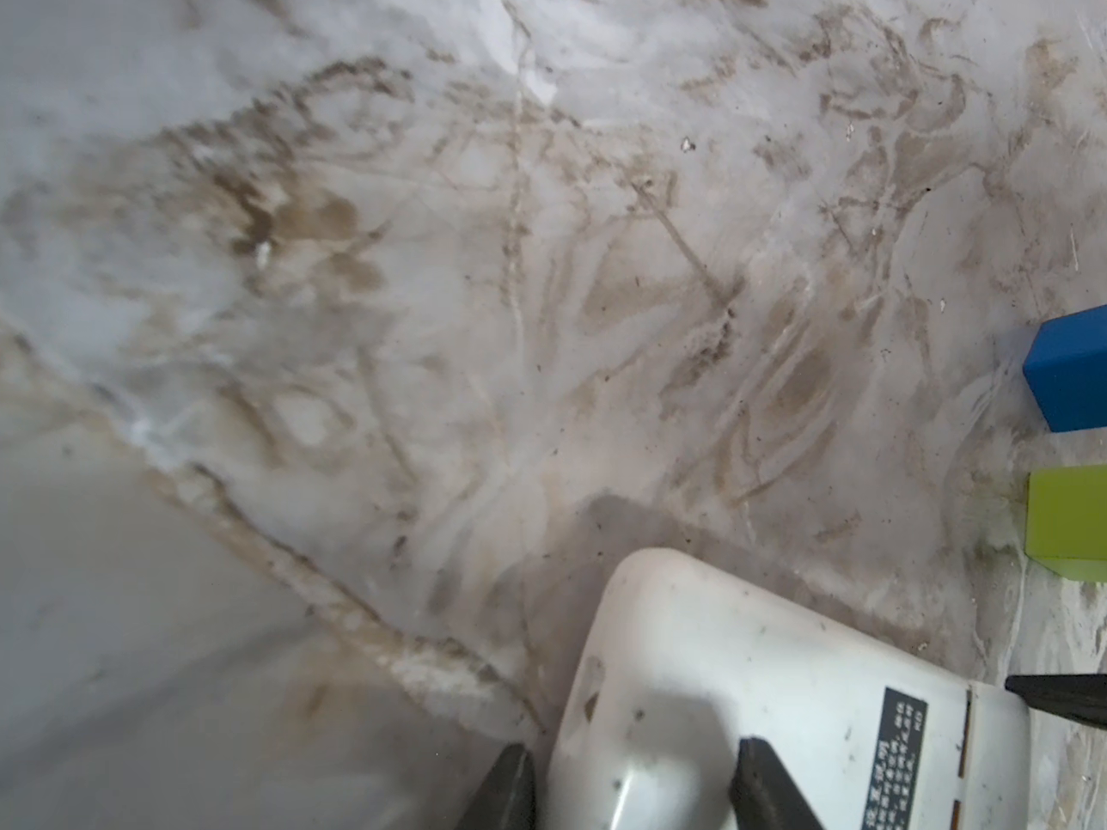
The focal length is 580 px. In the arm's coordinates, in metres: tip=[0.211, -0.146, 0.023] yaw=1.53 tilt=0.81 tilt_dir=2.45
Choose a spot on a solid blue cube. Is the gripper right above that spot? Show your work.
Solid blue cube: at (1095, 364)
Going straight down, the gripper lands at: (629, 785)
Error right in the picture: about 0.178 m
Error up in the picture: about 0.090 m
Picture right, in the arm's axes = (cos(yaw), sin(yaw)) = (cos(1.53), sin(1.53)) = (0.041, 0.999)
Picture up, in the arm's axes = (-sin(yaw), cos(yaw)) = (-0.999, 0.041)
Move = error right * picture right + error up * picture up = 0.178 * (0.041, 0.999) + 0.090 * (-0.999, 0.041) = (-0.083, 0.182) m
Target = tip + move = (0.211, -0.146) + (-0.083, 0.182) = (0.128, 0.036) m
Distance to move = sqrt((-0.083)^2 + 0.182^2) = 0.200 m
Lined up (within 0.02 m)? 0.200 >= 0.02, so no
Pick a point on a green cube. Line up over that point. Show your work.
Green cube: at (1101, 515)
Going straight down, the gripper lands at: (629, 785)
Error right in the picture: about 0.172 m
Error up in the picture: about 0.044 m
Picture right, in the arm's axes = (cos(yaw), sin(yaw)) = (cos(1.53), sin(1.53)) = (0.041, 0.999)
Picture up, in the arm's axes = (-sin(yaw), cos(yaw)) = (-0.999, 0.041)
Move = error right * picture right + error up * picture up = 0.172 * (0.041, 0.999) + 0.044 * (-0.999, 0.041) = (-0.037, 0.174) m
Target = tip + move = (0.211, -0.146) + (-0.037, 0.174) = (0.174, 0.028) m
Distance to move = sqrt((-0.037)^2 + 0.174^2) = 0.178 m
Lined up to begin with (within 0.02 m)? 0.178 >= 0.02, so no
